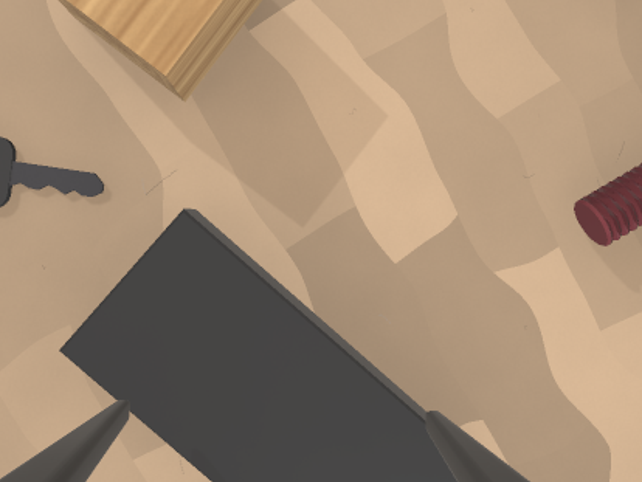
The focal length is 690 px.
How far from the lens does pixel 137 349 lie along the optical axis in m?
0.177

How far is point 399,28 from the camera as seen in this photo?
21.2 cm

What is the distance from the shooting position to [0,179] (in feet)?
0.660

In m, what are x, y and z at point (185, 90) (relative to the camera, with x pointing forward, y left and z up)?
(0.197, 0.039, 0.043)

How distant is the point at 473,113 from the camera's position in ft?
0.705

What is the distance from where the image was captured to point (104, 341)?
17.7 centimetres

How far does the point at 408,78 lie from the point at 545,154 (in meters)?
0.048

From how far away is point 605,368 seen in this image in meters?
0.222

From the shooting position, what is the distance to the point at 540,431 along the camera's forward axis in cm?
22.1

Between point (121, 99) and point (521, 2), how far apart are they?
12.5 cm

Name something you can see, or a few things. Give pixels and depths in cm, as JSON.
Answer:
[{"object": "block", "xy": [278, 414], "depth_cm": 18.1}]

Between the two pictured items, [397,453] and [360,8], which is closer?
[397,453]

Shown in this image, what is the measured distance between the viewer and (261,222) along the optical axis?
211mm

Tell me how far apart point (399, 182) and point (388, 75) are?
33 millimetres

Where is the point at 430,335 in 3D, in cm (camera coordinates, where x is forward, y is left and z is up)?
(21.7, -3.4, -2.9)

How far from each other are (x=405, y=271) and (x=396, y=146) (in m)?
0.039
